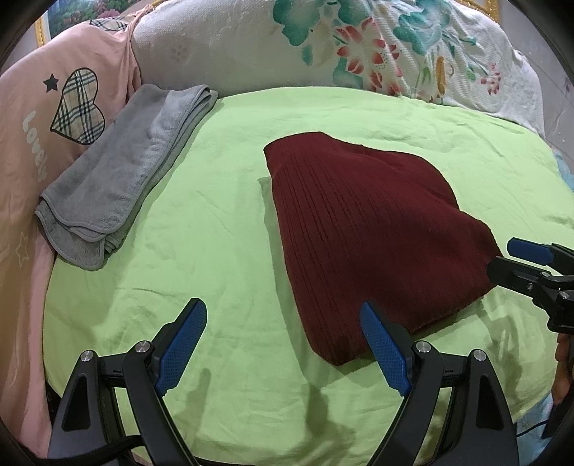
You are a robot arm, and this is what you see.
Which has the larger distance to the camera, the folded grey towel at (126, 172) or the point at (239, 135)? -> point at (239, 135)
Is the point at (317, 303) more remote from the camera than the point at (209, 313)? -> no
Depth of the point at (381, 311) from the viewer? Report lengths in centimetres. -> 9.8
